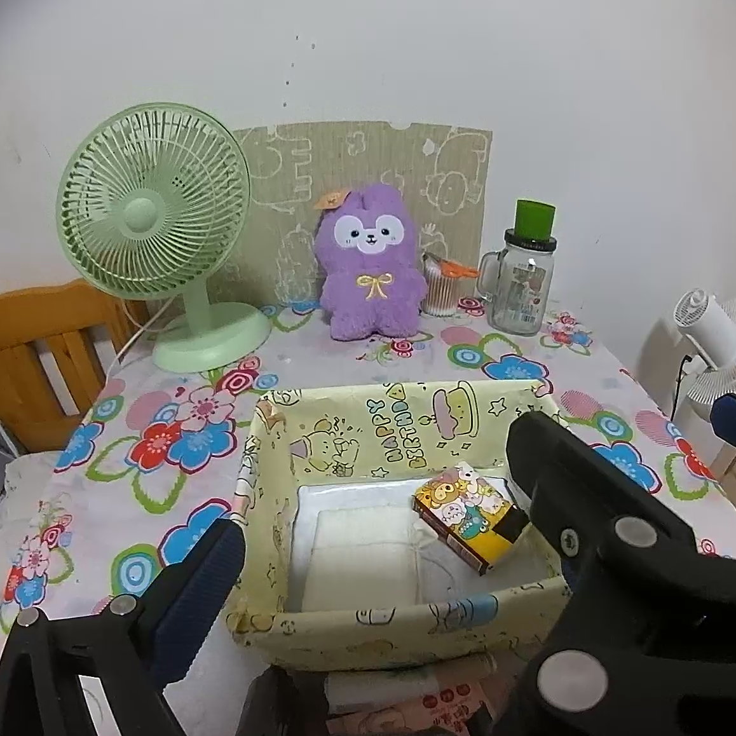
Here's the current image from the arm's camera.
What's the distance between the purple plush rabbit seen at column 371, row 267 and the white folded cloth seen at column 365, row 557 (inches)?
Around 14.1 inches, point to point.

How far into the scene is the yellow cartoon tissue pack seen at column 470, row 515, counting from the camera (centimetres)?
Estimated at 25.2 centimetres.

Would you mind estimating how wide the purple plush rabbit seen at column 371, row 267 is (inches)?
Around 5.0 inches across.

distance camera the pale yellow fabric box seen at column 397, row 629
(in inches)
It's about 5.4 inches away.

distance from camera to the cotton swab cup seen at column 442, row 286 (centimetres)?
Somewhere near 53.3 centimetres.

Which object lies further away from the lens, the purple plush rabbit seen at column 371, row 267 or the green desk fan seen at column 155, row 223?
The purple plush rabbit is further away.

